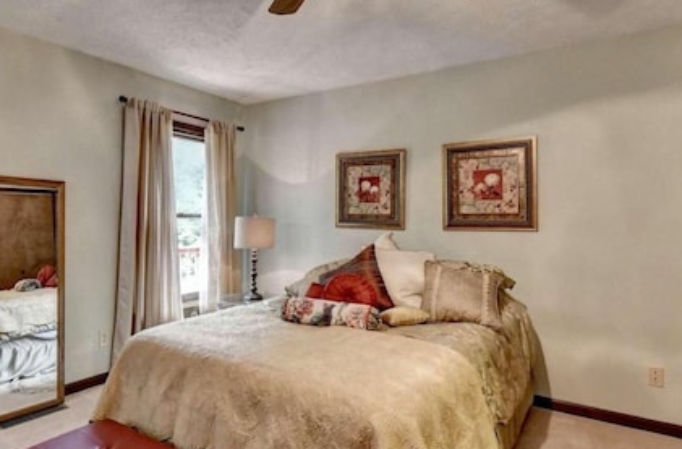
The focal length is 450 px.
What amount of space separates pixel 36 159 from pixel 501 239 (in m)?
3.22

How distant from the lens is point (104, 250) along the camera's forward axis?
10.8 ft

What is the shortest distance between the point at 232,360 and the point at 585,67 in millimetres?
2805

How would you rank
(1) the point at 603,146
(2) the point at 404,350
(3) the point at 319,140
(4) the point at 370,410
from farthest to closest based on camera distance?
(3) the point at 319,140
(1) the point at 603,146
(2) the point at 404,350
(4) the point at 370,410

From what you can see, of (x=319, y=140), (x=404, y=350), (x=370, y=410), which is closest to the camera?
(x=370, y=410)

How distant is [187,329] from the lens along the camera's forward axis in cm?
224

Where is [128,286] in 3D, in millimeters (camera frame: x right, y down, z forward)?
(-1642, 471, 3385)

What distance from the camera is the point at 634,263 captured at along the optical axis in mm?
2830

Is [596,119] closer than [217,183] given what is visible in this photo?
Yes

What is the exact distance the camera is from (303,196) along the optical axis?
4.13 m

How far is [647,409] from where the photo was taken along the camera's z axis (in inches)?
111

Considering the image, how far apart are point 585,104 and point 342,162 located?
6.04 feet

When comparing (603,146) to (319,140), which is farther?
(319,140)

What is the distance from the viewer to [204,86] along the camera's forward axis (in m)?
3.88

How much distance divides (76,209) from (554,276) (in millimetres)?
3339

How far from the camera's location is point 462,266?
9.60 feet

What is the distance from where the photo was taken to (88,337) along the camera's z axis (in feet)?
10.5

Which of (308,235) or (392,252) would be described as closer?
(392,252)

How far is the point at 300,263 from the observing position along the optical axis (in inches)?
163

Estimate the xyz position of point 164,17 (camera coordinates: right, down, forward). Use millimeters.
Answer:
(-1021, -1195, 2510)

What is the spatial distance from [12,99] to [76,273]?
1.22 metres

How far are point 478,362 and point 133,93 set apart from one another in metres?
3.14

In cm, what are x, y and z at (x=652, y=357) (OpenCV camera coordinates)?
(187, 80, 279)
